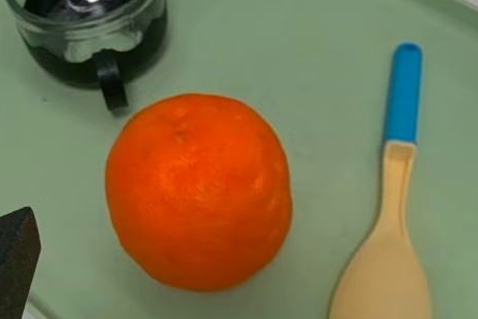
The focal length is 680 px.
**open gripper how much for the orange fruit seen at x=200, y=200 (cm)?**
6.8 centimeters

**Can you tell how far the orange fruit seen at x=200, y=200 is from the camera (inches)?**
9.3 inches

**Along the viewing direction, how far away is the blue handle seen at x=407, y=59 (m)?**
0.339 meters

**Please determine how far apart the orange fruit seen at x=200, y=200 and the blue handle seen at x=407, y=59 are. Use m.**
0.164 meters

